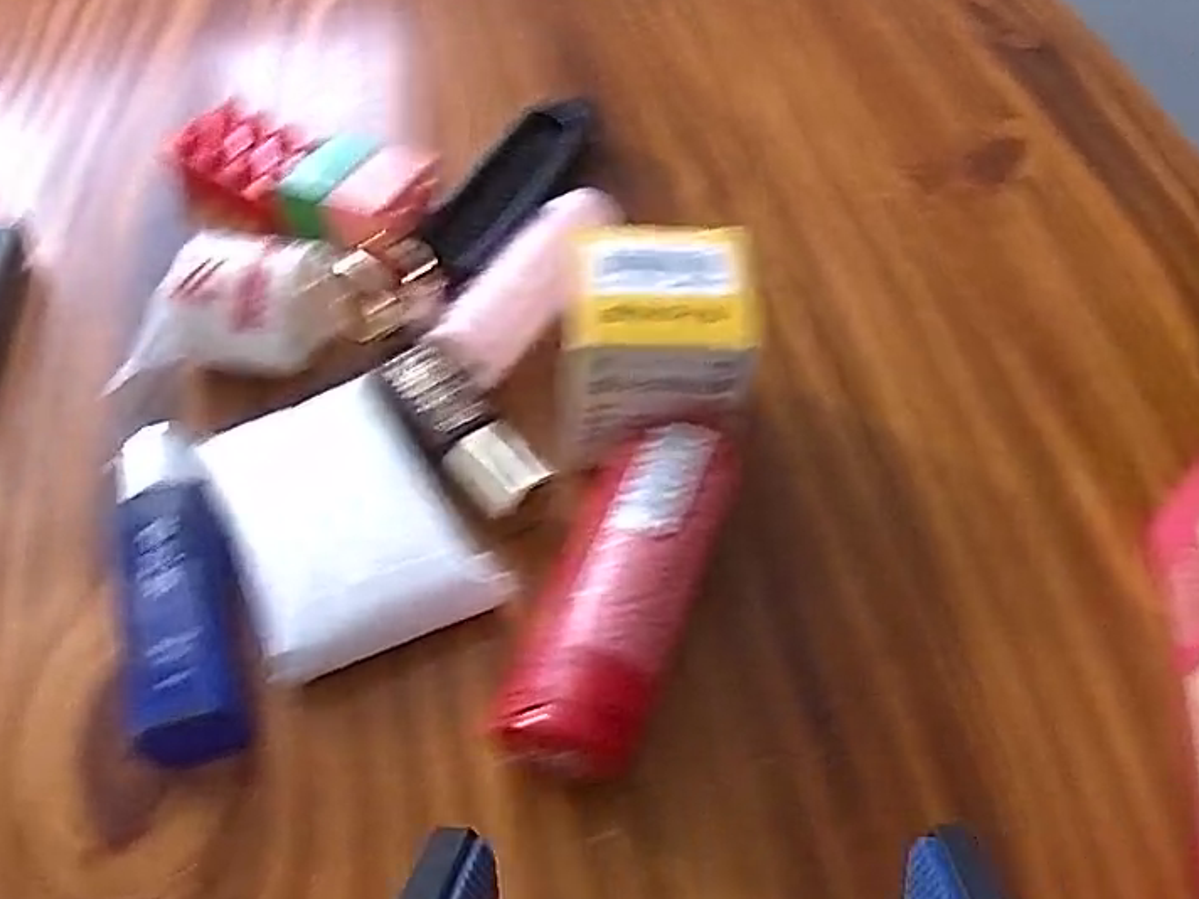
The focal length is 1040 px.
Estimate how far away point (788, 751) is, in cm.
24.9
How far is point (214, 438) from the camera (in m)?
0.269
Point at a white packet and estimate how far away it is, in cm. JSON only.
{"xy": [357, 561], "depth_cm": 23.8}
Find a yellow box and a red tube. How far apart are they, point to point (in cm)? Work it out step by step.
Yellow box: pixel (657, 332), depth ≈ 24.4 cm
Red tube: pixel (573, 712), depth ≈ 21.6 cm
Difference in the image plane ≈ 8.9 cm
Depth difference = 24.4 - 21.6 = 2.8 cm
Distance = √(difference in the image plane² + depth difference²) = √(8.9² + 2.8²) = 9.3 cm
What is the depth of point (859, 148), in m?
0.382
